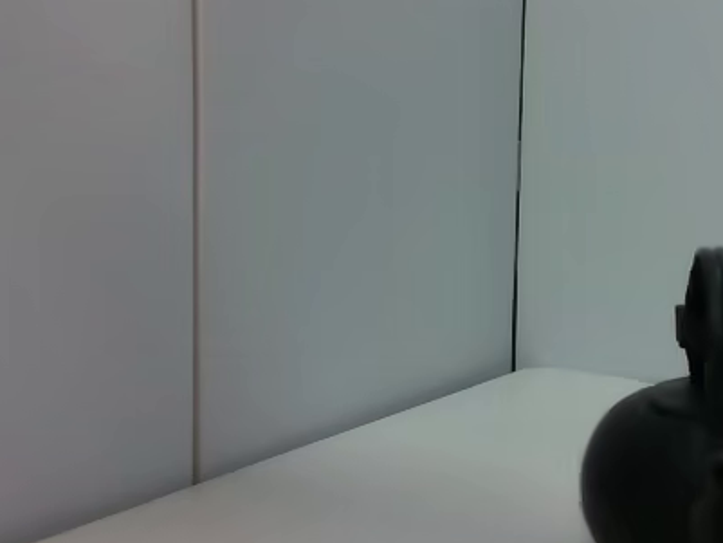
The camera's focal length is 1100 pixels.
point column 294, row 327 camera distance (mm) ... 733
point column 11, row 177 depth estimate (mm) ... 548
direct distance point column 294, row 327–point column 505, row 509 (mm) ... 195
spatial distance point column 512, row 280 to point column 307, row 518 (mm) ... 426
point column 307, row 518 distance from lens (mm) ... 606
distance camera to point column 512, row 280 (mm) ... 977
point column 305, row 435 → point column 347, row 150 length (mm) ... 198
